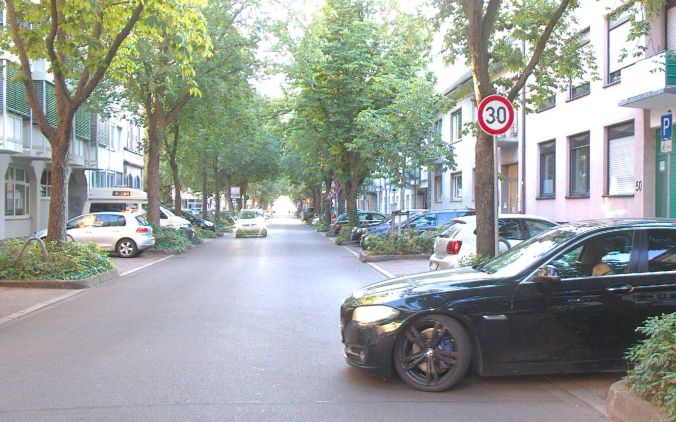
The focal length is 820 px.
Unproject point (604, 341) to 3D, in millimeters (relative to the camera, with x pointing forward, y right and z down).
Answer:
(7044, 2334, 1093)

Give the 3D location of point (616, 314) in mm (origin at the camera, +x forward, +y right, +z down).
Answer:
(7061, 2443, 868)

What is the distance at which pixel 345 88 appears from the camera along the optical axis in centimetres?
3796

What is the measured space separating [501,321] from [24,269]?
1307cm

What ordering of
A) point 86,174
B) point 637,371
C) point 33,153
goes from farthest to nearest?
point 86,174 > point 33,153 > point 637,371

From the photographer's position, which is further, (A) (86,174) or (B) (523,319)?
(A) (86,174)

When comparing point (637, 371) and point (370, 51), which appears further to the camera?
point (370, 51)

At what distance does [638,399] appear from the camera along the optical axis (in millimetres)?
5895

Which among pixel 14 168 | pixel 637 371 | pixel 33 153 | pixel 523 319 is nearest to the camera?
pixel 637 371

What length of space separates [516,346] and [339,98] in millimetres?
31569

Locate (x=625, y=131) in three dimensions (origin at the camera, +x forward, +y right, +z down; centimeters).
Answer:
(2183, 781, -204)

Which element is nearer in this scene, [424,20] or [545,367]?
[545,367]

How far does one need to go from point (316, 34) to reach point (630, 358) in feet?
85.9

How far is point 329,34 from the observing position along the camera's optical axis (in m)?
37.2

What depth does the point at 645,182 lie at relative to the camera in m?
20.6

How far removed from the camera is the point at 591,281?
7.19 m

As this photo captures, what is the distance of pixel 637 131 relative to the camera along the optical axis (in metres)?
21.0

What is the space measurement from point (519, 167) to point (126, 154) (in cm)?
3260

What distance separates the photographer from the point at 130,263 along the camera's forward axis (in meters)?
26.0

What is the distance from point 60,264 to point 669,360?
14.5 m

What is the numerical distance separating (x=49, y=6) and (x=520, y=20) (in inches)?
362

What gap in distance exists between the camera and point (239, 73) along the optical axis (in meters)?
34.8

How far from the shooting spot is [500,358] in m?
7.07
